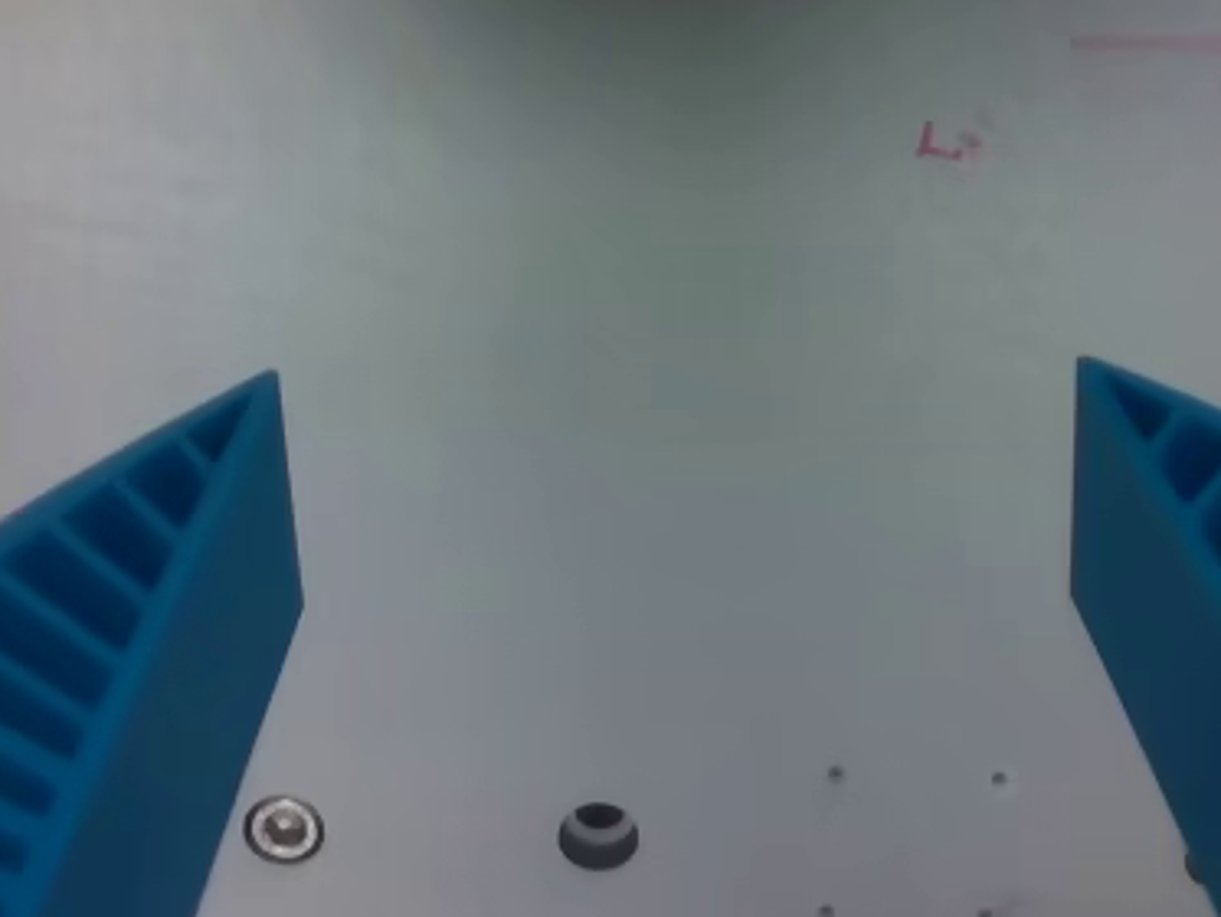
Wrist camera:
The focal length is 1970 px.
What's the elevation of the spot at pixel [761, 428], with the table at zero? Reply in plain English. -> Relative to the table, the height of the spot at pixel [761, 428] is 0.0 centimeters.
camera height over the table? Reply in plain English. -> The camera is 37.2 centimeters above the table.
